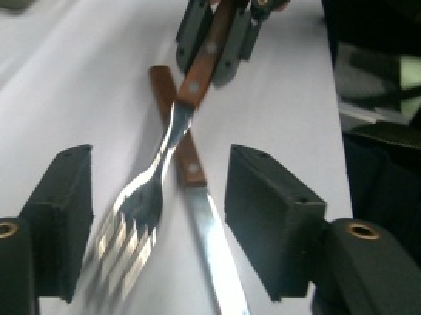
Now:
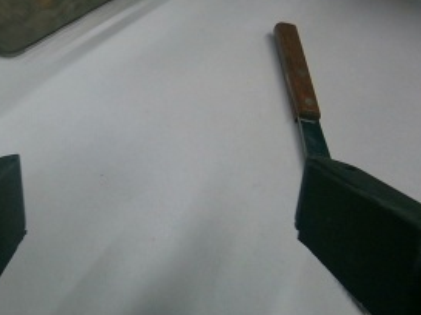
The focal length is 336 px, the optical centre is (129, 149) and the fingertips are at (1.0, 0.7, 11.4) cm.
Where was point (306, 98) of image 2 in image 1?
[189, 164]
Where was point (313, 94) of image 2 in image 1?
[196, 156]
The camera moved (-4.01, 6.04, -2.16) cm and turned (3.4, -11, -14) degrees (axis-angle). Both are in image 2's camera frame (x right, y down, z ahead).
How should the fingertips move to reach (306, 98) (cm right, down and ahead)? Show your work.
Match in image 1: (189, 164)
Lens distortion: small
With the camera's turn undone = (189, 164) rotated by (-3.4, 11, 14) degrees = (250, 208)
Parallax in y = 208 - 98 = 110 px
Pixels from centre = 208 - 149 = 59 px
Depth = (focal length * move down - pixels from centre * move ahead) / parallax = (336 * 6.04 - 59 * (-2.16)) / 110 = (2029.44 - (-127.44)) / 110 = 2156.88 / 110 = 19.6 cm
Right of the camera = (x - centre x) * depth / focal length = (306 - 129) * 19.6 / 336 = 10.3 cm
Down from the camera = (y - centre y) * depth / focal length = (98 - 149) * 19.6 / 336 = -3.0 cm
Offset = (right, down, depth) - fingertips = (10.3, -3.0, 19.6) - (1.0, 0.7, 11.4) = (9.3, -3.7, 8.2) cm
Between the fingers? no
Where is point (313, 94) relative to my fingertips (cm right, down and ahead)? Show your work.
Match in image 1: (196, 156)
Lens distortion: small
With the camera's turn undone = (196, 156) rotated by (-3.4, 11, 14) degrees = (260, 202)
Parallax in y = 202 - 94 = 108 px
Pixels from centre = 202 - 149 = 53 px
Depth = (focal length * move down - pixels from centre * move ahead) / parallax = (336 * 6.04 - 53 * (-2.16)) / 108 = (2029.44 - (-114.48)) / 108 = 2143.92 / 108 = 19.9 cm
Right of the camera = (x - centre x) * depth / focal length = (313 - 129) * 19.9 / 336 = 10.9 cm
Down from the camera = (y - centre y) * depth / focal length = (94 - 149) * 19.9 / 336 = -3.3 cm
Offset = (right, down, depth) - fingertips = (10.9, -3.3, 19.9) - (1.0, 0.7, 11.4) = (9.9, -4.0, 8.5) cm
Between the fingers? no
